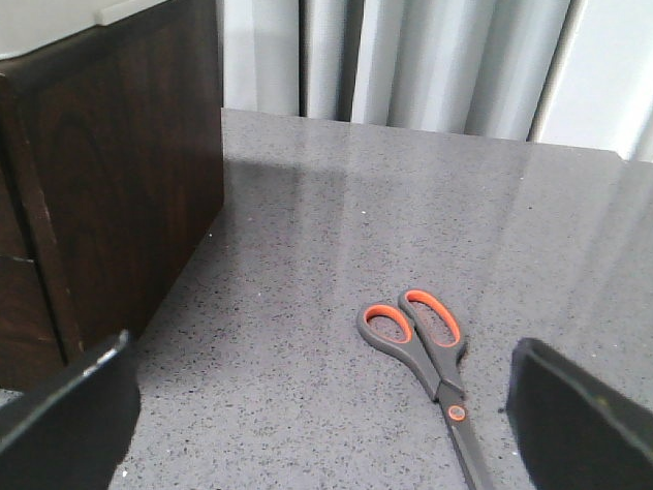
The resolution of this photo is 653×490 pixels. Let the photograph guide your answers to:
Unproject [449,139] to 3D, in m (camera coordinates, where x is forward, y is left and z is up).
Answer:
(0.697, -0.171, 0.147)

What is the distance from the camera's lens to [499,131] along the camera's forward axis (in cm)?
71.5

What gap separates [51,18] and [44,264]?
11.6 cm

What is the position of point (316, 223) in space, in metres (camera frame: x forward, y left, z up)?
(0.501, 0.010, 0.021)

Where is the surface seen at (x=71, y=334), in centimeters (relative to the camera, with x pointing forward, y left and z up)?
(28.1, 13.9, -4.9)

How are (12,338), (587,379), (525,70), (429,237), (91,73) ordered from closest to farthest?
(587,379) → (91,73) → (12,338) → (429,237) → (525,70)

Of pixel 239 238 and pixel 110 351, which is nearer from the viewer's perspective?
pixel 110 351

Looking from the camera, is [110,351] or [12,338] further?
[12,338]

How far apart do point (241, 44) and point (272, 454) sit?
0.547 m

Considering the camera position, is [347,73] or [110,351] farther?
[347,73]

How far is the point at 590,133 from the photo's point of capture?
68.8 centimetres

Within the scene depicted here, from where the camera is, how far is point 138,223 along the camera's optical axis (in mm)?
329

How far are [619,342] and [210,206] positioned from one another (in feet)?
1.190

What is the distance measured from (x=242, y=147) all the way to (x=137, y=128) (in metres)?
0.323

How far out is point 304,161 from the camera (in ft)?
1.999

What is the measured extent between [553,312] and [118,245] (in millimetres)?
336

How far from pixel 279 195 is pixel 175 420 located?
279 millimetres

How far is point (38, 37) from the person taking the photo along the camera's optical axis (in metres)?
0.225

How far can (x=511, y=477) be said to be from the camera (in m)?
0.300

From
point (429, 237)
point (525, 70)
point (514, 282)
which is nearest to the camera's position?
point (514, 282)

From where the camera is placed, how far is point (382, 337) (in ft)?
1.215

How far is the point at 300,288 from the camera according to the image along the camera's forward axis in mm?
421

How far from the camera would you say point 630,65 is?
0.627 m
